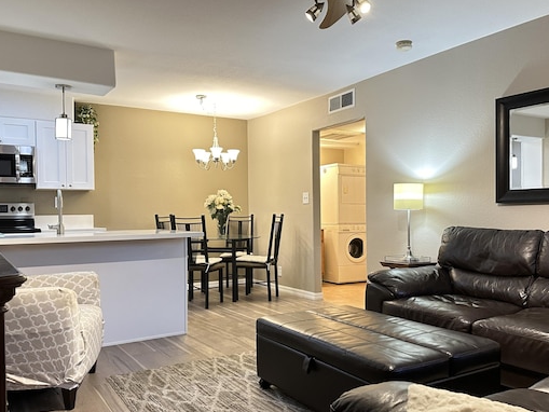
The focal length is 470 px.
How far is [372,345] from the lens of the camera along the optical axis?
7.46 feet

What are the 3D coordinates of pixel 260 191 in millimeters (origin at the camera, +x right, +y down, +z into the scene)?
(-209, -216, 7125)

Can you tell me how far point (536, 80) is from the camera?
356cm

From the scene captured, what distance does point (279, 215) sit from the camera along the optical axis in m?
6.69

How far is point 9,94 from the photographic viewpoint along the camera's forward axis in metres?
5.37

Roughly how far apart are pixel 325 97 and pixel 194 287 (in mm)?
3242

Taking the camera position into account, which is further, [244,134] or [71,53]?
[244,134]

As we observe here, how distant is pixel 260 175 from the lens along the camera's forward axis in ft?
23.3

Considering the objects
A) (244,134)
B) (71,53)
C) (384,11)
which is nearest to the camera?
(384,11)

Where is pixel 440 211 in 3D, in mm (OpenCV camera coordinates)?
(1534, 56, 4329)

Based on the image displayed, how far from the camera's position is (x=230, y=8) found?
3.30m

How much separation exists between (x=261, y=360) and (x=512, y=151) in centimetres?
256

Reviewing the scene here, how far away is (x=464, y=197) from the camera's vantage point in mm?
4117

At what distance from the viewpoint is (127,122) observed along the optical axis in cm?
645

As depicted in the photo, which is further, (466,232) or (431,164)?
(431,164)

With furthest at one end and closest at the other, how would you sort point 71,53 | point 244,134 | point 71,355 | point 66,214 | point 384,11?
point 244,134 > point 66,214 > point 71,53 > point 384,11 > point 71,355

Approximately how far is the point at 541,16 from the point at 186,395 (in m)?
3.64

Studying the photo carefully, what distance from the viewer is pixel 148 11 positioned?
11.0ft

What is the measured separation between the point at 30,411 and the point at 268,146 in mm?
4937

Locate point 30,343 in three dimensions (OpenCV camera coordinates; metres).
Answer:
(-1.21, 0.69, 2.34)

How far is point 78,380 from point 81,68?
2.66m

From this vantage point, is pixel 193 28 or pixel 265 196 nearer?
pixel 193 28

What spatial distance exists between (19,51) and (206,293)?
295cm
